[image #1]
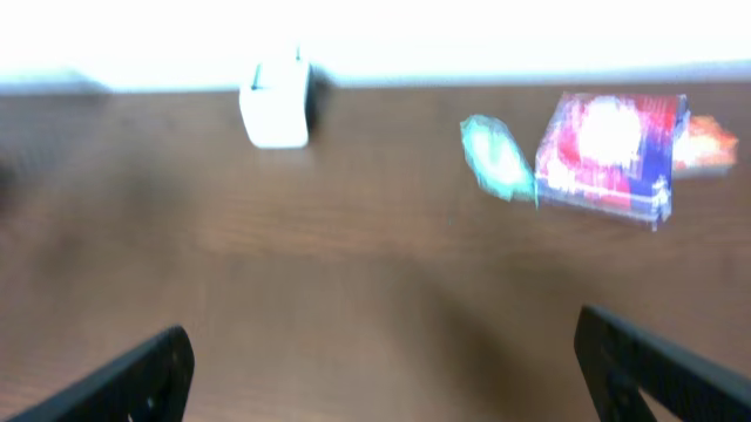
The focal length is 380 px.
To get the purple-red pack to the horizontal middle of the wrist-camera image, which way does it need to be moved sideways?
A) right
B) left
B
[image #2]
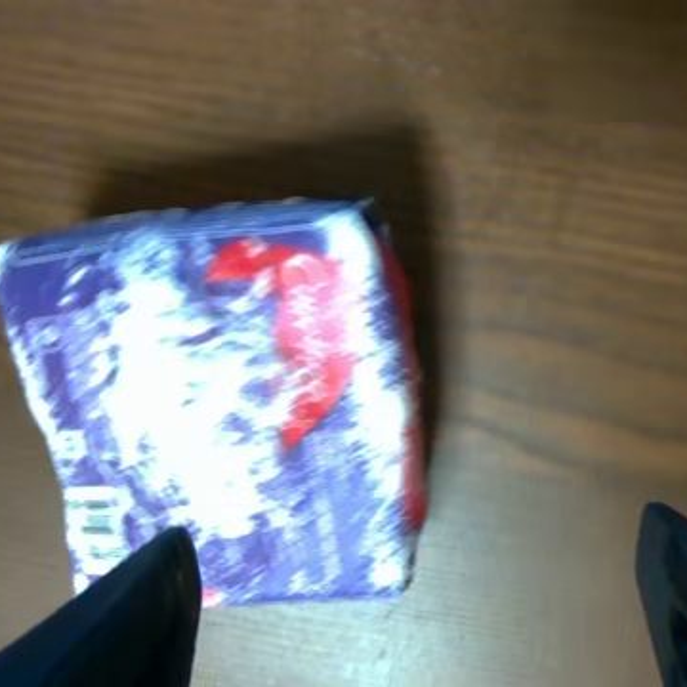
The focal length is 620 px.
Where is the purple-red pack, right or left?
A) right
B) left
B
